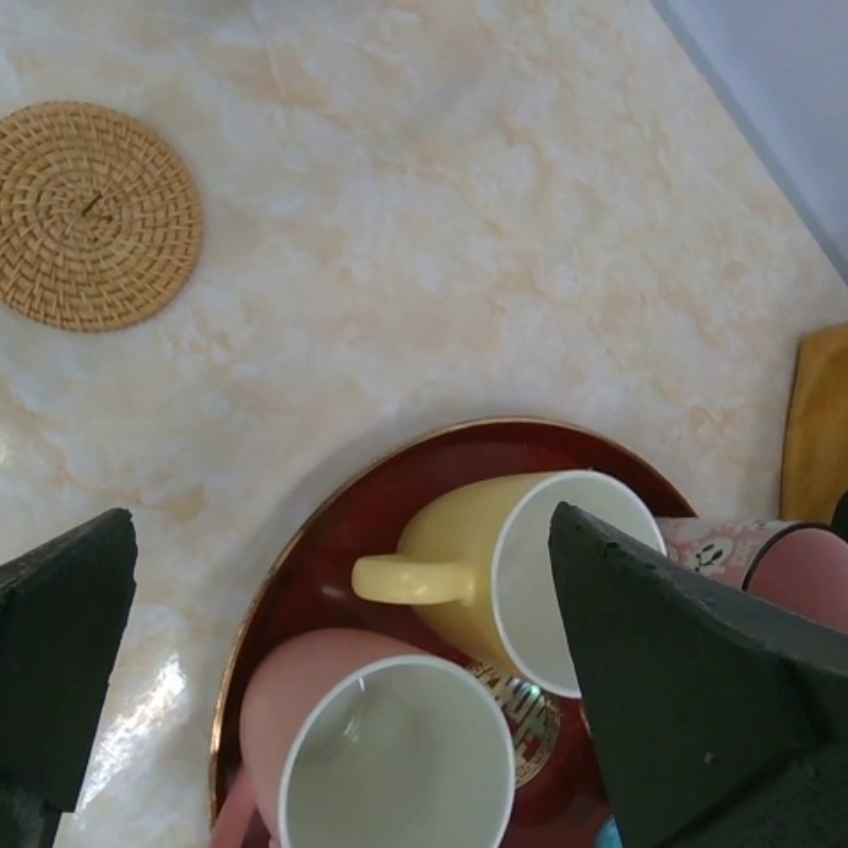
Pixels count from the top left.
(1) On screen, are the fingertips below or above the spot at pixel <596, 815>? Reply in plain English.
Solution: In the image, the fingertips are above the spot at pixel <596, 815>.
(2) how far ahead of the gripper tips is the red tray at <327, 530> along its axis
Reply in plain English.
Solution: 8.6 centimetres ahead.
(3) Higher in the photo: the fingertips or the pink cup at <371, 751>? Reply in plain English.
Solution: The fingertips are higher in the photo.
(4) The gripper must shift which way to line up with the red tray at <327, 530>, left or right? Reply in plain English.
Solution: Should be left.
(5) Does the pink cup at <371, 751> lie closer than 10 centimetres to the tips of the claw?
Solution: no
